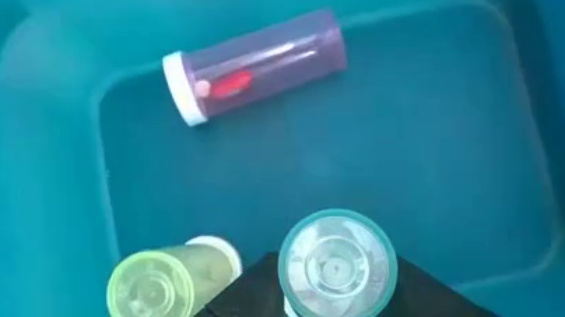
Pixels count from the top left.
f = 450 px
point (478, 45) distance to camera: 17.5 centimeters.
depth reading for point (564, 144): 15.9 centimeters.
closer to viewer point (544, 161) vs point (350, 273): Point (350, 273).
